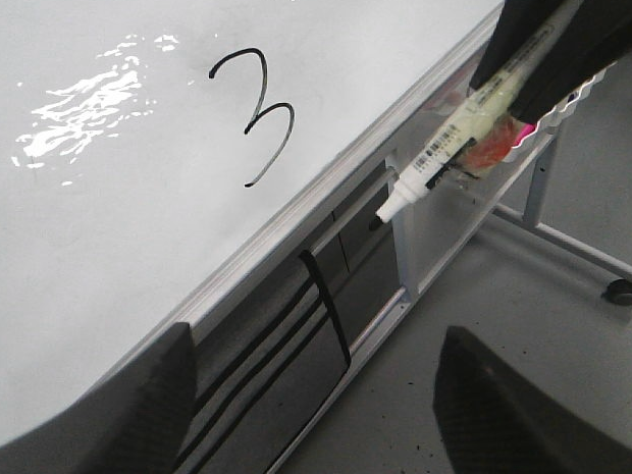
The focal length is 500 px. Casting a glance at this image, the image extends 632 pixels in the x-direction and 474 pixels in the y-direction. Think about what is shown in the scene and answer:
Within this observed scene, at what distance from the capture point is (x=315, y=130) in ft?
1.266

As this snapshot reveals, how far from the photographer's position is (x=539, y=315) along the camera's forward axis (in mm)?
1175

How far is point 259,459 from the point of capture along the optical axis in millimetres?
624

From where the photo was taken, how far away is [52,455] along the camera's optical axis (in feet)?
0.214

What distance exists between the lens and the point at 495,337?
1.163 metres

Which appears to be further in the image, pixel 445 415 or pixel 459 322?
pixel 459 322

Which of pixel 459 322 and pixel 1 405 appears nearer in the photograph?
pixel 1 405

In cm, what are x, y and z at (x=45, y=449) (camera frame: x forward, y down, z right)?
(6.7, 2.7, -3.5)

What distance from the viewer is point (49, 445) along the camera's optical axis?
2.66 inches

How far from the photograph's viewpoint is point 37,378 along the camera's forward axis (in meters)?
0.307

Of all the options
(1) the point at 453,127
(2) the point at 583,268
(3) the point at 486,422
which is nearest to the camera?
(3) the point at 486,422

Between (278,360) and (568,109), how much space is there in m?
0.468

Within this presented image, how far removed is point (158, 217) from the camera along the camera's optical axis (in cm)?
33.4

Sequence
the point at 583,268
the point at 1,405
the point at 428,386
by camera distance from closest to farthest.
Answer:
the point at 1,405
the point at 428,386
the point at 583,268

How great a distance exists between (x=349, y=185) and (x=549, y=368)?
0.892m

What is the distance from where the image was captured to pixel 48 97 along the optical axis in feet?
0.967

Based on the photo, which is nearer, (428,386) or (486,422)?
(486,422)

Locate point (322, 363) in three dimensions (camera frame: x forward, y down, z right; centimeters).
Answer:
(62.4, 15.5, 0.8)

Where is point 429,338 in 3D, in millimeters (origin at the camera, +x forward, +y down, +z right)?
(1188, 238, 266)

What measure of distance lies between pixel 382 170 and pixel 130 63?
0.951 ft

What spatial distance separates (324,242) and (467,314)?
806mm

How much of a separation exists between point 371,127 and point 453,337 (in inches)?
12.80

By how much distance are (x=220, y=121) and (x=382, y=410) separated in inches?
36.03
